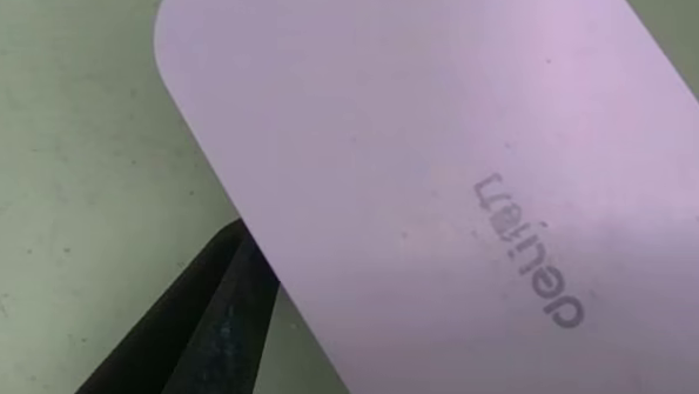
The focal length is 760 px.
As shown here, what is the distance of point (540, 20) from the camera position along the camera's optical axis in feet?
0.333

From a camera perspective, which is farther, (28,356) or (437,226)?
(28,356)

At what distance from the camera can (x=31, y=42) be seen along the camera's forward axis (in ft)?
0.508

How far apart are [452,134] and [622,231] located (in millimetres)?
26

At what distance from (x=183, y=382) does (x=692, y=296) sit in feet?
0.203

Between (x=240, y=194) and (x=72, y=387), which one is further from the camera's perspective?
(x=72, y=387)

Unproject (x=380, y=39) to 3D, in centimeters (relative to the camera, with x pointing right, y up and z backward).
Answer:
(0.5, 2.2, -10.8)

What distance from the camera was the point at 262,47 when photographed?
0.373ft

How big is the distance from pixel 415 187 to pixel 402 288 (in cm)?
1.4

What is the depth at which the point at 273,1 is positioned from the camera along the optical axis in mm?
115

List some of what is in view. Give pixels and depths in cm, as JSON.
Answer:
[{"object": "white case", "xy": [508, 218], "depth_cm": 9.7}]

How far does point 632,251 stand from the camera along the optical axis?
0.092 metres

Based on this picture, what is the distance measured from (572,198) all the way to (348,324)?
3.4 cm

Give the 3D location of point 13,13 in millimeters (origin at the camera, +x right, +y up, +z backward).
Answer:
(-60, 33, -157)

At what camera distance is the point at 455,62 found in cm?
10.4

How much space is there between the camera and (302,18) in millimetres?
113

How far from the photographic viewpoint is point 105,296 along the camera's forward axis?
14.5cm
